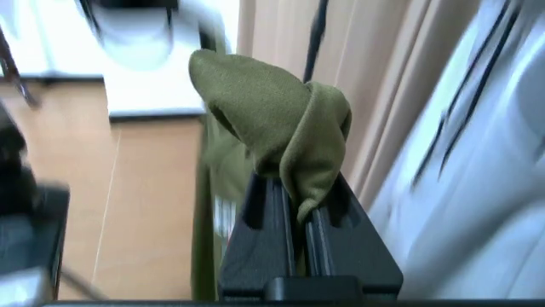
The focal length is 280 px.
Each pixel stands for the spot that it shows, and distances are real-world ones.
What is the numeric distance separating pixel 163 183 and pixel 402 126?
111.5cm

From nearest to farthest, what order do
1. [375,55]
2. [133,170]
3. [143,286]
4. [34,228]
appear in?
[34,228] → [375,55] → [143,286] → [133,170]

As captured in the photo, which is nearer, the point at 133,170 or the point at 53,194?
the point at 53,194

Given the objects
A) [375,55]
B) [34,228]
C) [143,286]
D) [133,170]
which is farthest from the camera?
[133,170]

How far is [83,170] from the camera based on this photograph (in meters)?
1.357

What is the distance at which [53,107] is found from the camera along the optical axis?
188.8 cm

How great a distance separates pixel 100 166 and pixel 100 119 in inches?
21.66

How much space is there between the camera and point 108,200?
120.6 cm

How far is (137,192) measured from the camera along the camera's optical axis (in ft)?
4.166

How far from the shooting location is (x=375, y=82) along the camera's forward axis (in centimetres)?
62.9

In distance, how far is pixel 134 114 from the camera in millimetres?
1851

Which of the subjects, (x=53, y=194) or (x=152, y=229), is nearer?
(x=53, y=194)

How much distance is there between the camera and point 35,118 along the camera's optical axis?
1725 millimetres

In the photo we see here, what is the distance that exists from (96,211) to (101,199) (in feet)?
0.223

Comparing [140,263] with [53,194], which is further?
[140,263]

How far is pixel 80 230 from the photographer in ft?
3.473

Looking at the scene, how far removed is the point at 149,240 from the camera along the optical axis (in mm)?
1054

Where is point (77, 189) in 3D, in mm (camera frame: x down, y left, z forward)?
(162, 884, 1245)

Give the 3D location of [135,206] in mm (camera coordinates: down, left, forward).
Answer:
(228, 589, 1191)

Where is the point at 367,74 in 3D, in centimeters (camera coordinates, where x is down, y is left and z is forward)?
(-18.2, -21.9, 63.1)

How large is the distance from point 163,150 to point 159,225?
569 millimetres

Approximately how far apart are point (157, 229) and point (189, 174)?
0.371 meters

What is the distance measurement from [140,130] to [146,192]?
2.041ft
